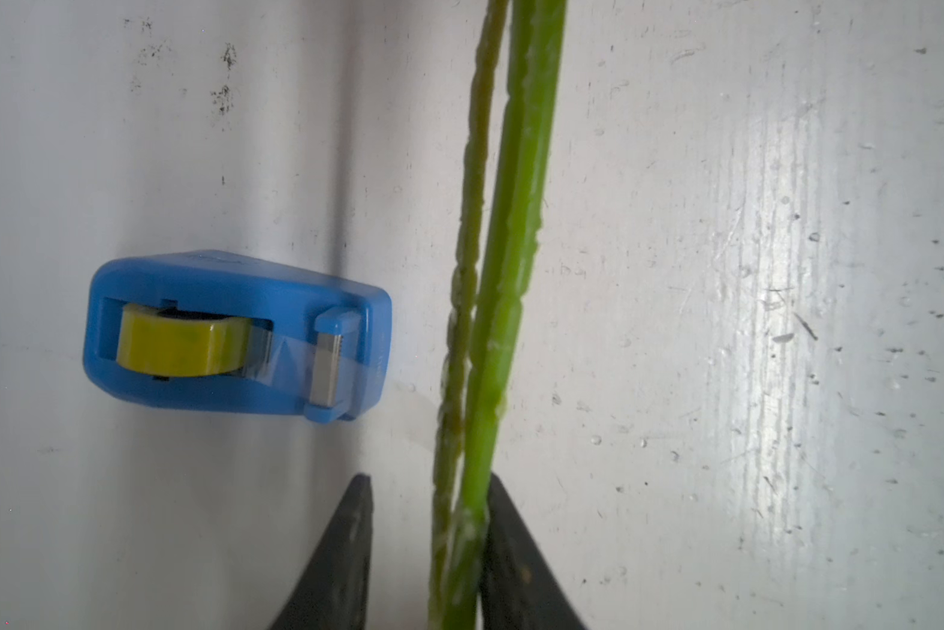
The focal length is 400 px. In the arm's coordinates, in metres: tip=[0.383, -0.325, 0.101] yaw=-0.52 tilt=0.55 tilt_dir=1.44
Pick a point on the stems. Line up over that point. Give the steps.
Stems: pixel (507, 221)
Spot straight below the gripper: (465, 391)
Offset right in the picture ≈ 0.021 m
Offset up in the picture ≈ 0.057 m
Picture right, in the arm's axes = (cos(yaw), sin(yaw)) = (cos(-0.52), sin(-0.52)) = (0.868, -0.497)
Picture up, in the arm's axes = (-sin(yaw), cos(yaw)) = (0.497, 0.868)
Move = offset right × picture right + offset up × picture up = 0.021 × (0.868, -0.497) + 0.057 × (0.497, 0.868) = (0.047, 0.039) m
Goal = tip + move = (0.383, -0.325) + (0.047, 0.039) = (0.430, -0.286) m
Distance to move = √(0.047² + 0.039²) = 0.061 m
Lined up before the move (within 0.02 m)? 0.061 ≥ 0.02, so no
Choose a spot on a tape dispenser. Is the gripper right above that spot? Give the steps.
Tape dispenser: pixel (234, 340)
Spot straight below the gripper: (465, 391)
Offset right in the picture ≈ -0.083 m
Offset up in the picture ≈ 0.025 m
Picture right, in the arm's axes = (cos(yaw), sin(yaw)) = (cos(-0.52), sin(-0.52)) = (0.868, -0.497)
Picture up, in the arm's axes = (-sin(yaw), cos(yaw)) = (0.497, 0.868)
Move = offset right × picture right + offset up × picture up = -0.083 × (0.868, -0.497) + 0.025 × (0.497, 0.868) = (-0.060, 0.063) m
Goal = tip + move = (0.383, -0.325) + (-0.060, 0.063) = (0.323, -0.262) m
Distance to move = √((-0.060)² + 0.063²) = 0.087 m
Lined up (within 0.02 m)? 0.087 ≥ 0.02, so no
